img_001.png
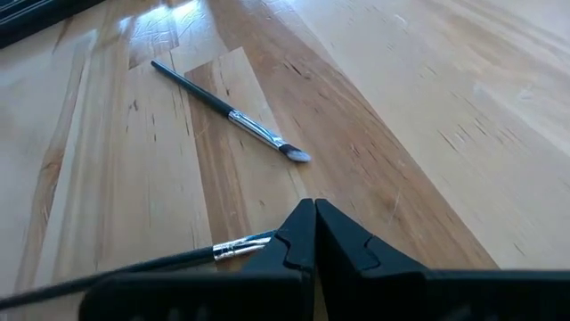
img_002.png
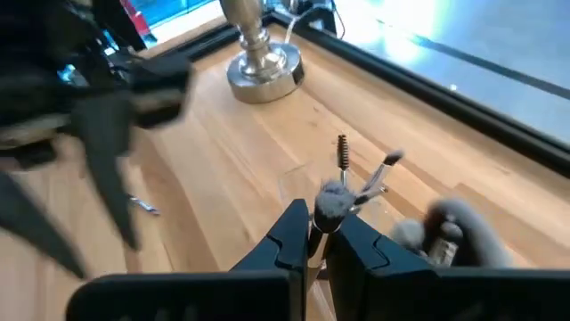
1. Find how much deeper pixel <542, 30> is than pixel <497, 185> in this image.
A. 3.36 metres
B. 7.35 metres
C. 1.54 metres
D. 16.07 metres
C
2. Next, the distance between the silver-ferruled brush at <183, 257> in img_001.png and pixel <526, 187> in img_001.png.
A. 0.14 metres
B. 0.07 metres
A
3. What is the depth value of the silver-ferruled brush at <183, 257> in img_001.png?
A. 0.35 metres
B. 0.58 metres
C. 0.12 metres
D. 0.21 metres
C
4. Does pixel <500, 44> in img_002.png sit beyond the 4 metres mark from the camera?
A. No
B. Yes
A
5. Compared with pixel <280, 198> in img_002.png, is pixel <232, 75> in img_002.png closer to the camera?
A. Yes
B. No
B
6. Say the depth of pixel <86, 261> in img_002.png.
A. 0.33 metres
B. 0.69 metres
A
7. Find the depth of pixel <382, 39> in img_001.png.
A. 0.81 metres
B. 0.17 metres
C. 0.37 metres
B
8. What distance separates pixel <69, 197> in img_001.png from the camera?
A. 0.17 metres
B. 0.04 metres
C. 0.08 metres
A
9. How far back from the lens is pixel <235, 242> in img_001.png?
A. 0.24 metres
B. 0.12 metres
B
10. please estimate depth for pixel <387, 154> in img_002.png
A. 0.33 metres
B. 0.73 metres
A
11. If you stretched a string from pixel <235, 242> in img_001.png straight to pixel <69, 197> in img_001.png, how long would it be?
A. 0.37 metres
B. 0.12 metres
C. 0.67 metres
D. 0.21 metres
B
